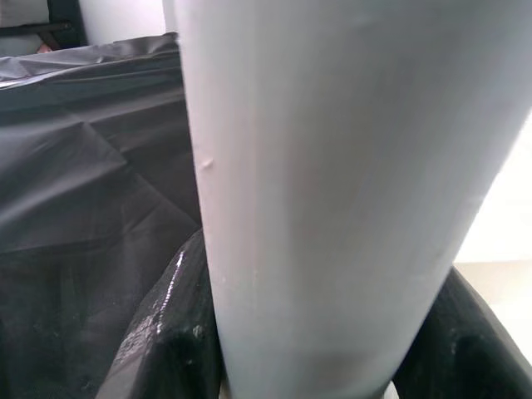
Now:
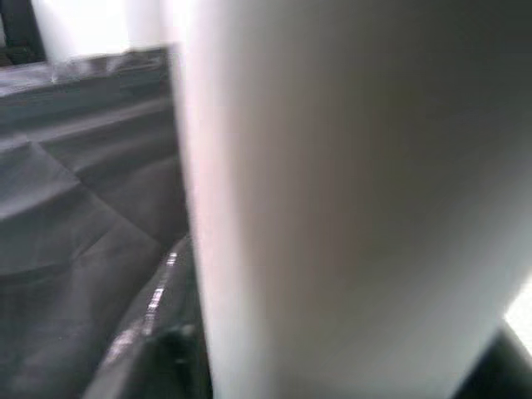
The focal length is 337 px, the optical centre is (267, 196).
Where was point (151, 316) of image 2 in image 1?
on the gripper
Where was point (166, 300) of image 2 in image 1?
on the gripper
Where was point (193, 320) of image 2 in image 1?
on the gripper
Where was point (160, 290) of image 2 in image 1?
on the gripper
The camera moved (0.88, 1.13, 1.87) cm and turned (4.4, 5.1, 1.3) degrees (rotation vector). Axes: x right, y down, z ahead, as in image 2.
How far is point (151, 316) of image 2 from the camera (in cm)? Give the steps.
Match in image 1: it moves with the camera, so can't triangulate
Depth by eye ≈ 6.1 cm
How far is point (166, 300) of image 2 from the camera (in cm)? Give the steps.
Match in image 1: it moves with the camera, so can't triangulate
Depth by eye ≈ 6.4 cm
